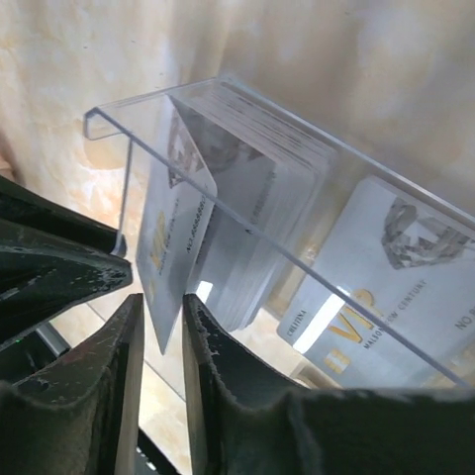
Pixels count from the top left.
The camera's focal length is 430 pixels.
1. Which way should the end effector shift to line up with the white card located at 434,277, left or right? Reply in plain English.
The lateral correction needed for the white card located at 434,277 is to the right.
